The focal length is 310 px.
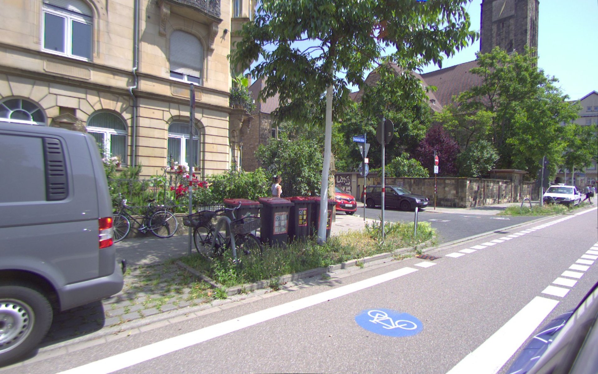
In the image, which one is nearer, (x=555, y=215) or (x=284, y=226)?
(x=284, y=226)

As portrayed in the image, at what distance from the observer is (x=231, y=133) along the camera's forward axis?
1540 centimetres

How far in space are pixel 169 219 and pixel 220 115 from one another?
26.4 feet

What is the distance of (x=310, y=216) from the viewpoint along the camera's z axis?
6.98 metres

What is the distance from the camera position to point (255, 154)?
10788mm

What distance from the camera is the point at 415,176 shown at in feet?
71.8

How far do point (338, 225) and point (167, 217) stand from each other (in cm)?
543

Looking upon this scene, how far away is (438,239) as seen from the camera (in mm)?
8442

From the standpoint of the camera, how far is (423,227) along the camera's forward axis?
9351mm

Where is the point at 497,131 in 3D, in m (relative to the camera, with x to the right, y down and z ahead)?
(19.38, -4.77, 29.57)

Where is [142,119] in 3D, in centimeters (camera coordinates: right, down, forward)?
(-621, -248, 1255)

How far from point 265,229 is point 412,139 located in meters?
23.3

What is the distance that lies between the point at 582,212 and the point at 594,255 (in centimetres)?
1403

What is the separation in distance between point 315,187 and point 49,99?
32.1 ft

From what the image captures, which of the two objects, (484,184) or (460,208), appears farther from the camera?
(484,184)

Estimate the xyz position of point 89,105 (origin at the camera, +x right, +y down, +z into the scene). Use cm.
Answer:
(-766, -279, 1154)

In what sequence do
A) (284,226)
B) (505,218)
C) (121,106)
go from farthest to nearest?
(505,218), (121,106), (284,226)

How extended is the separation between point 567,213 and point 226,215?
19021 millimetres

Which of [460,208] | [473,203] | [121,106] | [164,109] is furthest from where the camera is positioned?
[473,203]

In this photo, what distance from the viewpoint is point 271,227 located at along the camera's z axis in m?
6.31

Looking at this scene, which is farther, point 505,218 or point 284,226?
point 505,218

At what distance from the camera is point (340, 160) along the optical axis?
37881 millimetres

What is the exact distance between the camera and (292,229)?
6910mm
